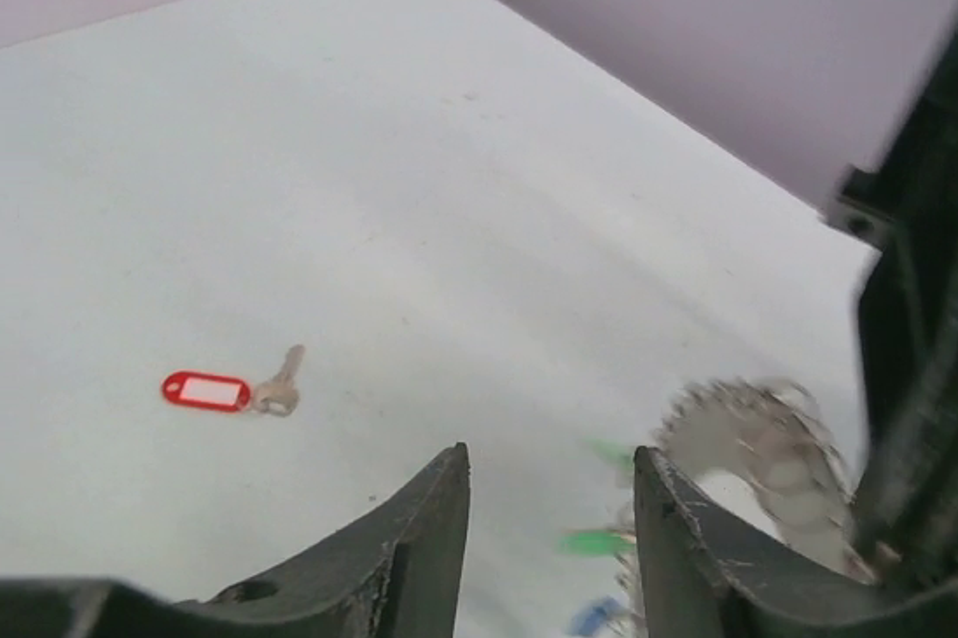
If a marble started at the key at <273, 397> and rolled straight toward the left edge of the photo, would it cross the photo's centre line? Answer: No.
Between the claim that the green tag at <583, 542> is further left than the key at <273, 397> and the claim that the key at <273, 397> is further left than the green tag at <583, 542>, which is mistaken, the first claim or the second claim? Answer: The first claim.
Scanning the photo from left to right, which object comes up first: the red tag at <207, 392> or the green tag at <583, 542>? Answer: The red tag.
If the items were listed from top to bottom as they appear in the image, would the green tag at <583, 542> come before the red tag at <207, 392>? Answer: No.
